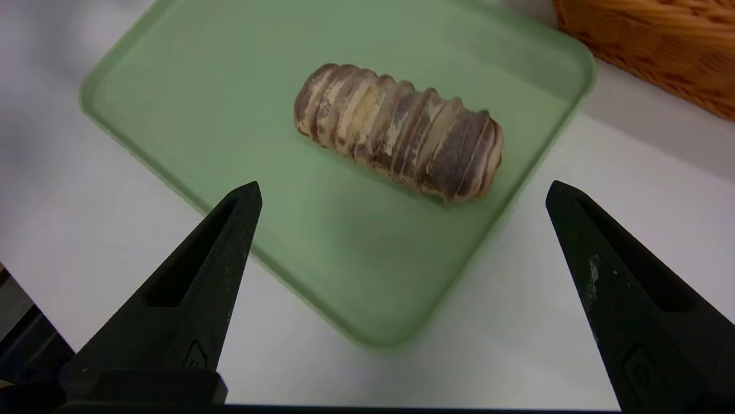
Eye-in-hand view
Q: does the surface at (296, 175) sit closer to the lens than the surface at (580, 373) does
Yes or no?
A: No
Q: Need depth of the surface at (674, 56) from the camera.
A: Around 22.1 cm
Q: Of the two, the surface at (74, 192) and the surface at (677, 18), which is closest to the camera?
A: The surface at (677, 18)
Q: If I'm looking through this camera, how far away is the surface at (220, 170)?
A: Around 30.3 cm
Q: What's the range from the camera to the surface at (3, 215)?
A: Around 33.2 cm
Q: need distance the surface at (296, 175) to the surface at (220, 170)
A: Around 6.6 cm
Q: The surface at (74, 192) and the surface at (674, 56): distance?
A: Around 46.1 cm
